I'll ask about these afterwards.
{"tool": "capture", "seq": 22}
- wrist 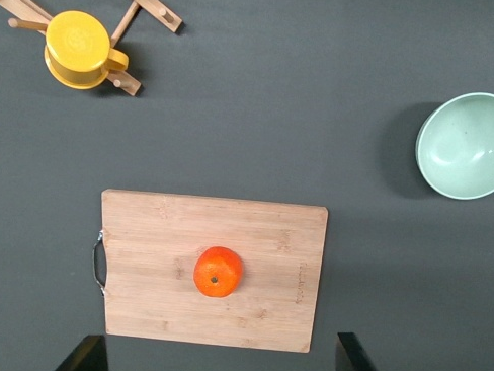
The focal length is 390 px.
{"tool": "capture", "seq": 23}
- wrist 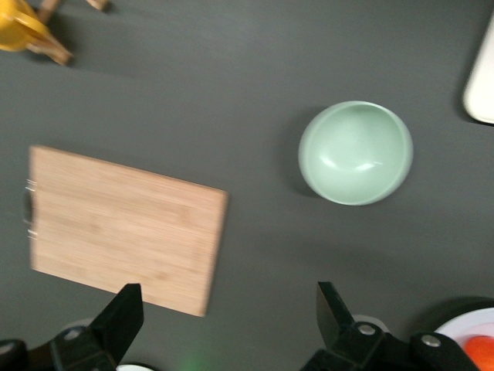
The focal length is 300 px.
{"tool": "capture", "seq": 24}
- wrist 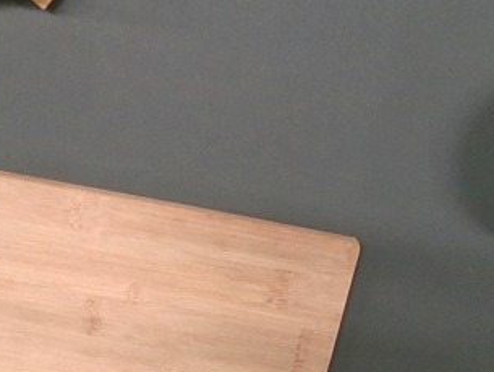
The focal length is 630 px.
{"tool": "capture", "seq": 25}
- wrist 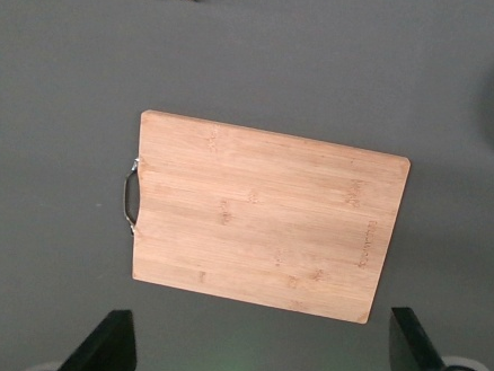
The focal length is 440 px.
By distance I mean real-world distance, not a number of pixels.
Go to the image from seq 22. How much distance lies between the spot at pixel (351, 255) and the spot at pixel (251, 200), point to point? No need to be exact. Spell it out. one hundred seventy-three millimetres
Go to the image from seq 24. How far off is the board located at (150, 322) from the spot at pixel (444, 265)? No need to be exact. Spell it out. two hundred fifty-eight millimetres
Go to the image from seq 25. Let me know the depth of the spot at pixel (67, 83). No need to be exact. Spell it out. five hundred fifty-seven millimetres
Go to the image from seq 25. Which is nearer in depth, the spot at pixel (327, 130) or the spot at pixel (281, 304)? the spot at pixel (327, 130)
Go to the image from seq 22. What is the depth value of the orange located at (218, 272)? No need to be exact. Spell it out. five hundred twenty-seven millimetres
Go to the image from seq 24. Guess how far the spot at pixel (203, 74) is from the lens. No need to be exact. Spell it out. five hundred eleven millimetres
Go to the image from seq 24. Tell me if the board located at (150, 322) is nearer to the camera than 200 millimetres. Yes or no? no
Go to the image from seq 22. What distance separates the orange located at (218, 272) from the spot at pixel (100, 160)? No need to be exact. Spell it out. two hundred thirty-eight millimetres
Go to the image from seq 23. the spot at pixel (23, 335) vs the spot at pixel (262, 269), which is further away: the spot at pixel (23, 335)
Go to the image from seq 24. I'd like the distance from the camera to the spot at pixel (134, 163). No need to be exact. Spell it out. five hundred twenty-four millimetres
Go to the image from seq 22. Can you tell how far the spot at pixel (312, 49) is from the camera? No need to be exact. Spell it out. five hundred thirty-seven millimetres
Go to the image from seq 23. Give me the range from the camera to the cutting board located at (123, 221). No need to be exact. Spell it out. five hundred three millimetres
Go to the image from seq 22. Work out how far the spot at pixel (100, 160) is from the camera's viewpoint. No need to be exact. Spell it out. five hundred seventy-seven millimetres
